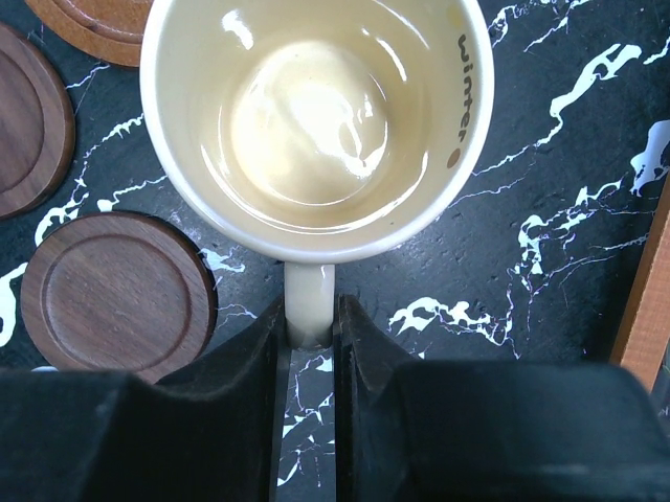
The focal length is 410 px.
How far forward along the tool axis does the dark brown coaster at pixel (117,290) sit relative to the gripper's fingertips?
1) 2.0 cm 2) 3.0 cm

2)

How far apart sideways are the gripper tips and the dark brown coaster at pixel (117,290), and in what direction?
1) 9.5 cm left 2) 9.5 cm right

1)

